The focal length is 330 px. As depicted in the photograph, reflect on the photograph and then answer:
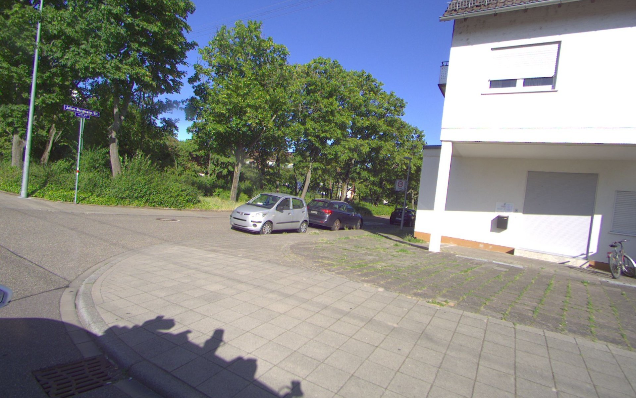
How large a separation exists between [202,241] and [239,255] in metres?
2.14

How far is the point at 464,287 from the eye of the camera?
595cm

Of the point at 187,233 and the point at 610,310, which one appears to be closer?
the point at 610,310

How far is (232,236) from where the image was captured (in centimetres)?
1028

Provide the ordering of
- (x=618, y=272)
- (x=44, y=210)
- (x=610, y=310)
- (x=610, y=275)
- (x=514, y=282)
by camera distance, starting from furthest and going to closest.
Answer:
(x=44, y=210) > (x=610, y=275) > (x=618, y=272) > (x=514, y=282) > (x=610, y=310)

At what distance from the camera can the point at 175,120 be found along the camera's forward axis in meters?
22.3

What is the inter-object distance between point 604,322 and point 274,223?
31.1ft

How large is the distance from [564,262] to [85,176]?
63.1 ft

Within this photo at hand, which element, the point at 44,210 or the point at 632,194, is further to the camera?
the point at 44,210

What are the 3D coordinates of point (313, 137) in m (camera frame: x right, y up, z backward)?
(-0.48, 5.50, -26.49)

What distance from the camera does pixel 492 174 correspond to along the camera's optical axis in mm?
12344

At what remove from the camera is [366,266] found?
7040mm

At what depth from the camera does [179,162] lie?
136ft

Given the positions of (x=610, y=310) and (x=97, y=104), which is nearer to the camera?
(x=610, y=310)

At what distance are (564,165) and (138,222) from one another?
14.6m

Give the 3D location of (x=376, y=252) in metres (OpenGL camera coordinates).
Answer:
(1.64, -1.24, -9.40)

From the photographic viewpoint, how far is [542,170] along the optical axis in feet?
37.5

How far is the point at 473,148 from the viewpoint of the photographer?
10848 mm

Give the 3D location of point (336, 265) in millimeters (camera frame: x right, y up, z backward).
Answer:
(336, -1135, -6666)

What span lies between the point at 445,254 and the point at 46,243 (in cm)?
1023

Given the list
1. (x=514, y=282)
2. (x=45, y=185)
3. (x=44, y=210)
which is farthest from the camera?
(x=45, y=185)

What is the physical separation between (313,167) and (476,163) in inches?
633

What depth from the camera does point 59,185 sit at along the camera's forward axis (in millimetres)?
14280
